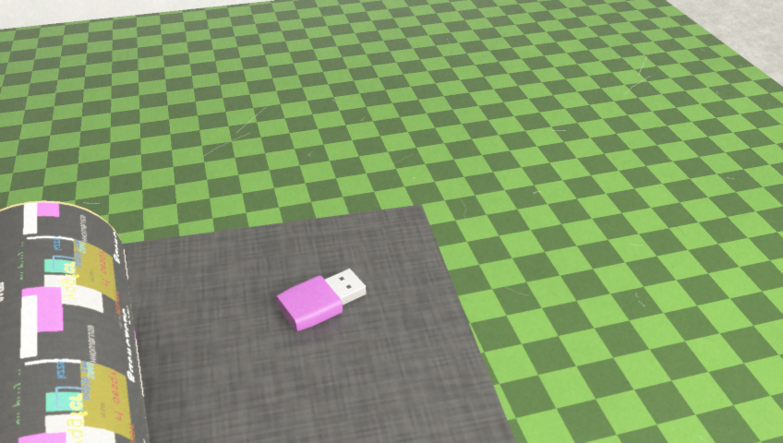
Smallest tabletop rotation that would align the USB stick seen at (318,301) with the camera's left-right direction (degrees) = 34
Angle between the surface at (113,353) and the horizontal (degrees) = 57
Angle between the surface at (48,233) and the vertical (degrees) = 71
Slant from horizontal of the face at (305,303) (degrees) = 1
